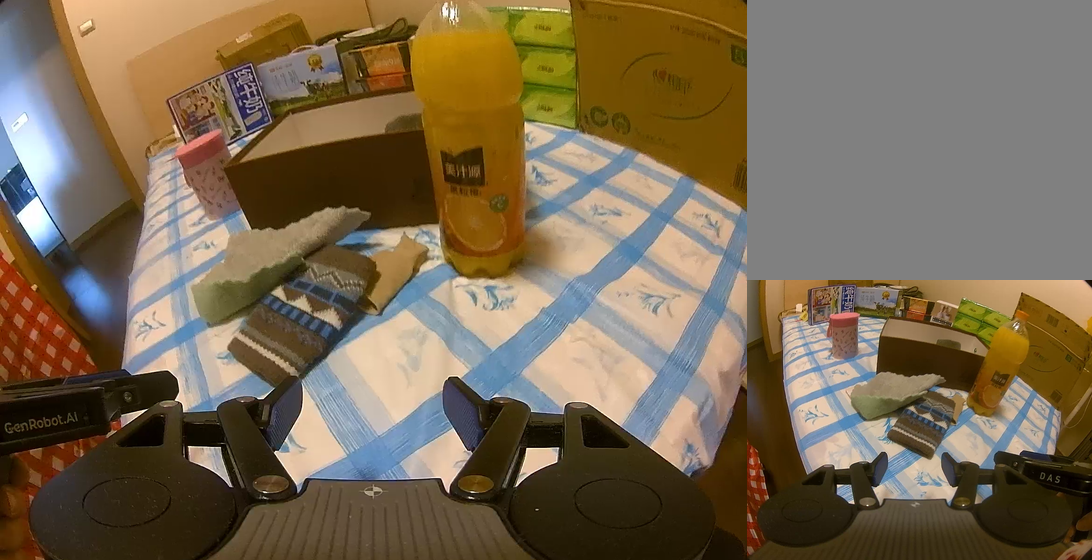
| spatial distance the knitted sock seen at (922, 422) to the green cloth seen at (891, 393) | 8.3 cm |
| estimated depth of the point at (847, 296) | 65.7 cm |
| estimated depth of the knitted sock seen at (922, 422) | 30.4 cm |
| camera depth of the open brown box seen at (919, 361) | 37.1 cm |
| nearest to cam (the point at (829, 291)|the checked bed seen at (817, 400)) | the checked bed seen at (817, 400) |
